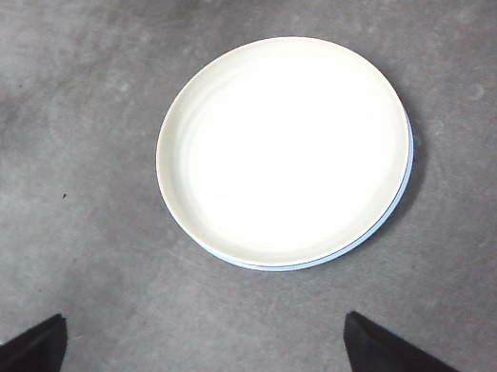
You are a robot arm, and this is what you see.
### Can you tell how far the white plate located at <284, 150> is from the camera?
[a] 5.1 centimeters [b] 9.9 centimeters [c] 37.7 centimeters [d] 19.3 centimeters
c

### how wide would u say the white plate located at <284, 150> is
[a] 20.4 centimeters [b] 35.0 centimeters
a

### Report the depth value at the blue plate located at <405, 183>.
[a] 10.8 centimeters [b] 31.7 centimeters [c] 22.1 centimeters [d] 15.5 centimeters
b

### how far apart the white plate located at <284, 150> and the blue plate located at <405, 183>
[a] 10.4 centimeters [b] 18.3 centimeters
a

